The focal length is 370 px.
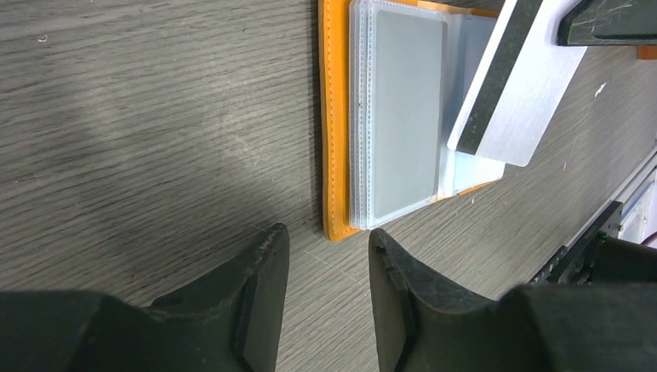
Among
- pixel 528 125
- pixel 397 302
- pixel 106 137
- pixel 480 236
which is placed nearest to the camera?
pixel 397 302

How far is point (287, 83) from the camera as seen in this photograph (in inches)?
5.48

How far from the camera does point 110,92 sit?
104mm

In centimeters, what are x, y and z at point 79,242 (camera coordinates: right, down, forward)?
(-7.3, 1.6, 10.7)

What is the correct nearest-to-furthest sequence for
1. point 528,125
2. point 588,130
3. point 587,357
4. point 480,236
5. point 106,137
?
point 587,357 → point 106,137 → point 528,125 → point 480,236 → point 588,130

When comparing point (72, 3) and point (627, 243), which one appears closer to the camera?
point (72, 3)

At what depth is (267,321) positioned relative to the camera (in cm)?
10.2

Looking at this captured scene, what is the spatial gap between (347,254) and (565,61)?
143 millimetres

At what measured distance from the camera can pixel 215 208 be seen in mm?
132

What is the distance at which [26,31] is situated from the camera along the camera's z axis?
0.298ft

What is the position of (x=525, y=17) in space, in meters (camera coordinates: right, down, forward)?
(0.090, -0.077, 0.166)

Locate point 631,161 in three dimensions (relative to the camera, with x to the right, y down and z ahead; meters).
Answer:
(0.419, -0.034, 0.498)

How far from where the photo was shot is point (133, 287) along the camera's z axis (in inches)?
4.70

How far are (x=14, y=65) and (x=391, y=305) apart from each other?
0.110 metres

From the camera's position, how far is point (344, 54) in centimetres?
14.5

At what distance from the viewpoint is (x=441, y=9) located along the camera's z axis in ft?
0.575

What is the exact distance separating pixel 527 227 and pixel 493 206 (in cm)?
7.5

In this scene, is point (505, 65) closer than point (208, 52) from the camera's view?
No

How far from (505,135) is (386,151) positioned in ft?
0.240

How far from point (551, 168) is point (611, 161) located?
0.604 feet

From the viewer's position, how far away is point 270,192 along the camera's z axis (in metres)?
0.145

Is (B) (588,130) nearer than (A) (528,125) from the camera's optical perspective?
No

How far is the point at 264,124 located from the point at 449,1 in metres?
0.123
